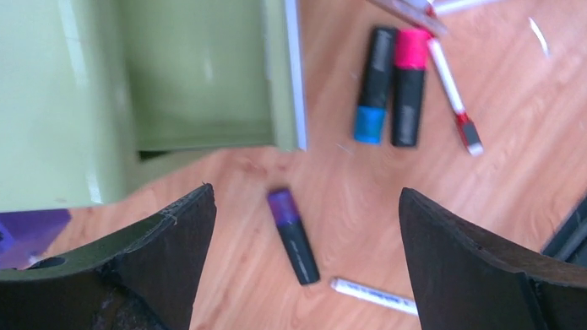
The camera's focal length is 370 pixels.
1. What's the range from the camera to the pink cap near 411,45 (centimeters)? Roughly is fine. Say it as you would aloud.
thirty-two centimetres
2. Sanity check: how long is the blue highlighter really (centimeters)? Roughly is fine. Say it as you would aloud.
ten centimetres
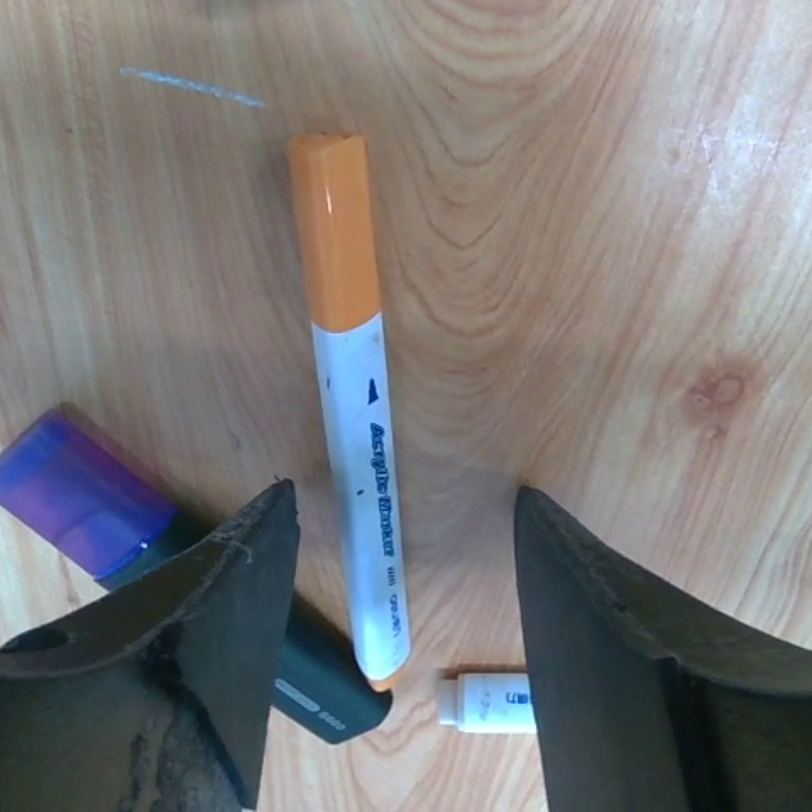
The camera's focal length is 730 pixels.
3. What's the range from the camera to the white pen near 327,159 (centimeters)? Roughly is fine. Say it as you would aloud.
eleven centimetres
